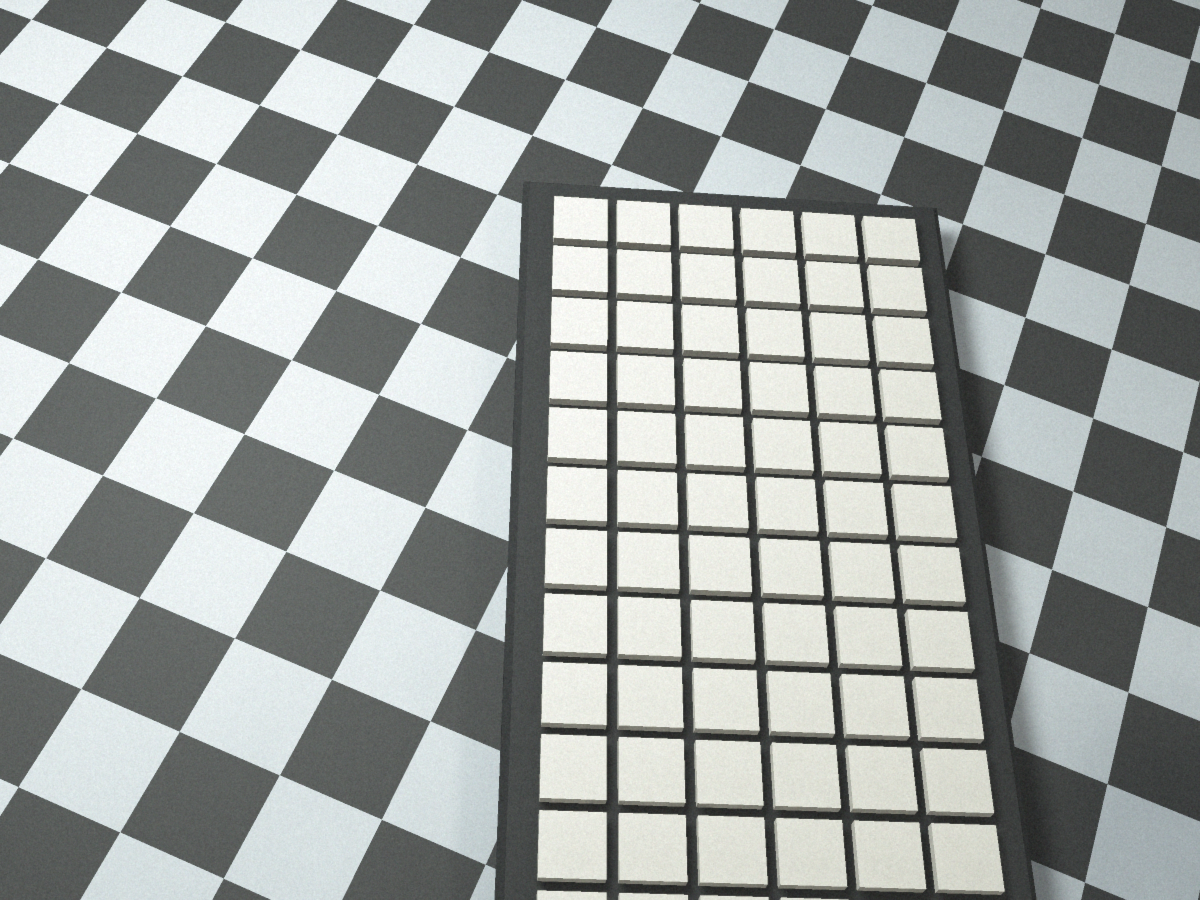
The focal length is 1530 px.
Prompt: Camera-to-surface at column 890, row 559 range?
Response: 16.0 inches

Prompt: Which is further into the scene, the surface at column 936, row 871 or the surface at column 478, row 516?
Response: the surface at column 478, row 516

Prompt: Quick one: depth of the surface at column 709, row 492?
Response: 16.2 inches

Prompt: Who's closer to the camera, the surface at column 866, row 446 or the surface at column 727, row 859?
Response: the surface at column 727, row 859

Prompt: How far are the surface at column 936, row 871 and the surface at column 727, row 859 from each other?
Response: 2.0 inches

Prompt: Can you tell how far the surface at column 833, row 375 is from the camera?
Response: 17.2 inches

